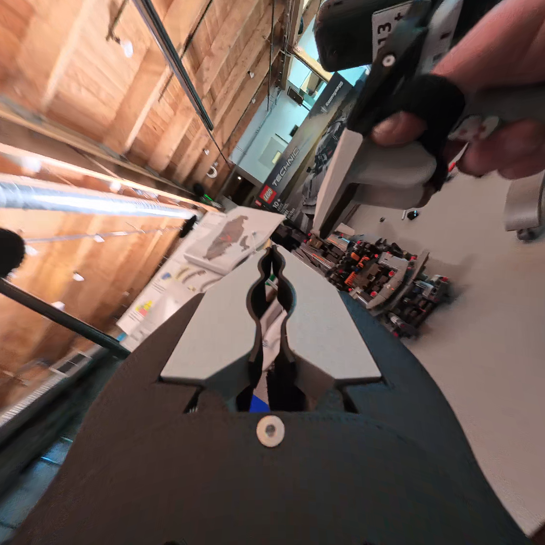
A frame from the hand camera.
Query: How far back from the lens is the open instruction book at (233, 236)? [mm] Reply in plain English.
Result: The camera sees the open instruction book at (233, 236) at a depth of 632 mm.
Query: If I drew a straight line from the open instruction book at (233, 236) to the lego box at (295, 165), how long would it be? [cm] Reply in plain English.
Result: The distance from the open instruction book at (233, 236) to the lego box at (295, 165) is 26.7 cm.
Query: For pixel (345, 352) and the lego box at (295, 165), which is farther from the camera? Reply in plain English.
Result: Comparing the lego box at (295, 165) and pixel (345, 352), the more distant object is the lego box at (295, 165).
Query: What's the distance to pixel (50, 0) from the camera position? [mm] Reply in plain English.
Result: In camera coordinates, pixel (50, 0) has a depth of 1816 mm.
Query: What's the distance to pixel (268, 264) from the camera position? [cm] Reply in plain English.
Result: Pixel (268, 264) has a depth from the camera of 12.4 cm.
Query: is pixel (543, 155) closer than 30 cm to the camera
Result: yes
